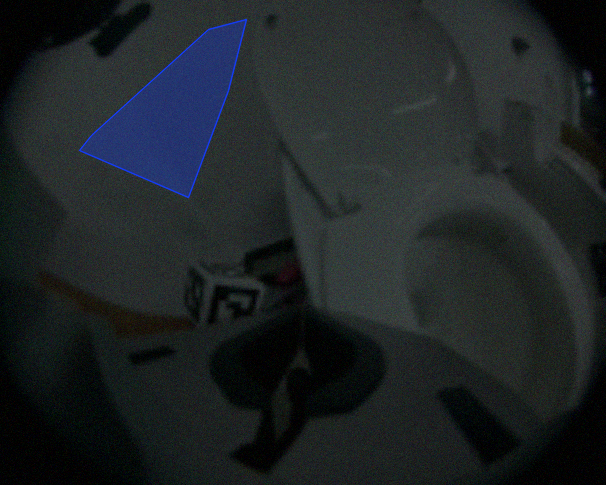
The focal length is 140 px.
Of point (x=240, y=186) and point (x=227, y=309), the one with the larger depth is point (x=240, y=186).
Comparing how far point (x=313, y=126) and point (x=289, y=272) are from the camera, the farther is point (x=289, y=272).
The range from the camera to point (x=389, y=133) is 16.8cm.
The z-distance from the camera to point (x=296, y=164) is 17.9cm.
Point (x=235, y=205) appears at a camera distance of 57.4cm.
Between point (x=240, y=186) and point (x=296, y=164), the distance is 43.9cm.
